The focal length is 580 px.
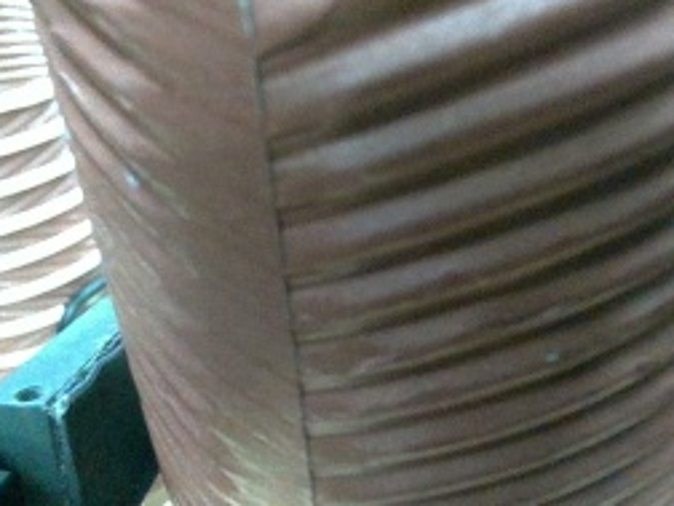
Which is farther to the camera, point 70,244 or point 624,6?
point 70,244

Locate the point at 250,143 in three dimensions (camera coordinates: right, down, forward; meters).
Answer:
(-0.006, -0.007, 0.040)

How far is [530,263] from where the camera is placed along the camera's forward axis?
4.3cm

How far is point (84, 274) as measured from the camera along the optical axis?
9.74 inches

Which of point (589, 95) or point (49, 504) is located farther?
point (49, 504)

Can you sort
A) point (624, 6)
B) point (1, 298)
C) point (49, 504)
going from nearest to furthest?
point (624, 6)
point (49, 504)
point (1, 298)

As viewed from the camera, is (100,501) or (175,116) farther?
(100,501)

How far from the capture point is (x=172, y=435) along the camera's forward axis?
0.205 ft

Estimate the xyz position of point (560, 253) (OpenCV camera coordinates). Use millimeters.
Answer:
(17, 0, 42)

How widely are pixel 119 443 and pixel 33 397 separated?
12mm

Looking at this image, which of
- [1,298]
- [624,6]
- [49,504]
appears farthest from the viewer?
[1,298]

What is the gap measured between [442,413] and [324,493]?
14 mm

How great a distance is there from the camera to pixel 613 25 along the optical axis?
37 mm

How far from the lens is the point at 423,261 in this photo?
0.139 feet

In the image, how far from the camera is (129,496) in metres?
0.077

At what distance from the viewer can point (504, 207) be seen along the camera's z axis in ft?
0.134

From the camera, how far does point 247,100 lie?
0.039m

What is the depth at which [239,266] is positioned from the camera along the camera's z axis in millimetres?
45

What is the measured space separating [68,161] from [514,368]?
0.226 m

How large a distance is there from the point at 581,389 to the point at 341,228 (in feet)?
0.083

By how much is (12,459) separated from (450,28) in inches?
2.59

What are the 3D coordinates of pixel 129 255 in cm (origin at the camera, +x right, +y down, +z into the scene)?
(-1.8, 0.0, 5.3)
